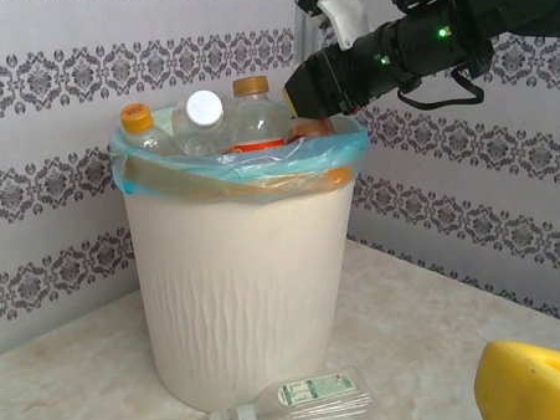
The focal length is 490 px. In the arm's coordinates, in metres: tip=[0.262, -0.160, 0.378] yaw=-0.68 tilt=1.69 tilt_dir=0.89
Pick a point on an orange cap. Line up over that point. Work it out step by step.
Orange cap: at (135, 116)
Going straight down, the gripper lands: below the picture
Error right in the picture ≈ -0.096 m
Error up in the picture ≈ 0.396 m
Picture right, in the arm's axes = (cos(yaw), sin(yaw)) = (cos(-0.68), sin(-0.68)) = (0.778, -0.629)
Picture up, in the arm's axes = (-sin(yaw), cos(yaw)) = (0.629, 0.778)
Move = error right · picture right + error up · picture up = -0.096 · (0.778, -0.629) + 0.396 · (0.629, 0.778) = (0.174, 0.368) m
New position = tip + move = (0.262, -0.160) + (0.174, 0.368) = (0.436, 0.208) m
Distance to move = √(0.174² + 0.368²) = 0.407 m
Lined up already (within 0.02 m)? 0.407 ≥ 0.02, so no
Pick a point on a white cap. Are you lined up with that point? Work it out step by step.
White cap: at (204, 108)
Going straight down, the gripper lands: below the picture
Error right in the picture ≈ -0.026 m
Error up in the picture ≈ 0.348 m
Picture right, in the arm's axes = (cos(yaw), sin(yaw)) = (cos(-0.68), sin(-0.68)) = (0.778, -0.629)
Picture up, in the arm's axes = (-sin(yaw), cos(yaw)) = (0.629, 0.778)
Move = error right · picture right + error up · picture up = -0.026 · (0.778, -0.629) + 0.348 · (0.629, 0.778) = (0.199, 0.287) m
New position = tip + move = (0.262, -0.160) + (0.199, 0.287) = (0.461, 0.127) m
Distance to move = √(0.199² + 0.287²) = 0.349 m
Lined up (within 0.02 m)? 0.349 ≥ 0.02, so no
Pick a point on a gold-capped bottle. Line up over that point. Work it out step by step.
Gold-capped bottle: at (251, 87)
Going straight down, the gripper lands: below the picture
Error right in the picture ≈ 0.019 m
Error up in the picture ≈ 0.440 m
Picture right, in the arm's axes = (cos(yaw), sin(yaw)) = (cos(-0.68), sin(-0.68)) = (0.778, -0.629)
Picture up, in the arm's axes = (-sin(yaw), cos(yaw)) = (0.629, 0.778)
Move = error right · picture right + error up · picture up = 0.019 · (0.778, -0.629) + 0.440 · (0.629, 0.778) = (0.292, 0.330) m
New position = tip + move = (0.262, -0.160) + (0.292, 0.330) = (0.554, 0.170) m
Distance to move = √(0.292² + 0.330²) = 0.441 m
Lined up already (within 0.02 m)? 0.441 ≥ 0.02, so no
